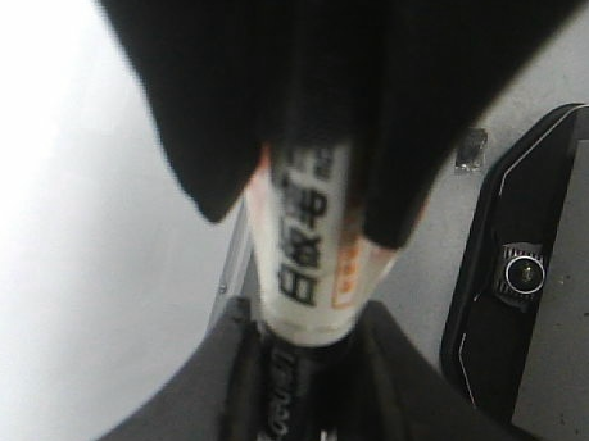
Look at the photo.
Prompt: Tell me how far into the scene the round lens at pixel 526,272 sits, measured from the camera.
Response: Close to 83.5 cm.

Prompt: Is it the case that the spot at pixel 397,339 is closer to the camera than the spot at pixel 221,101?
Response: No

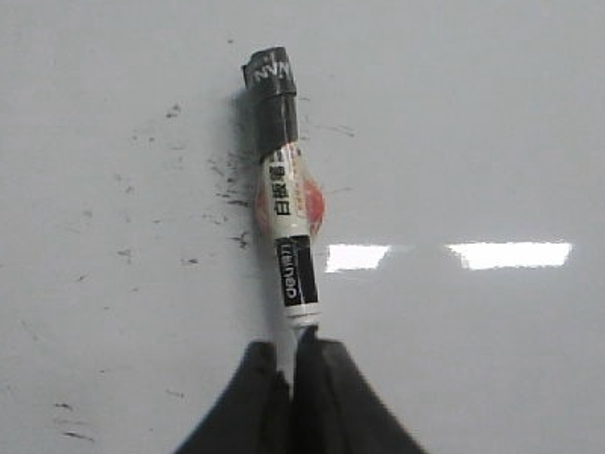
Prompt: Tell me how far into the scene the black-and-white marker pen at pixel 282,220 sits, measured from the camera.
Response: Close to 30.3 cm.

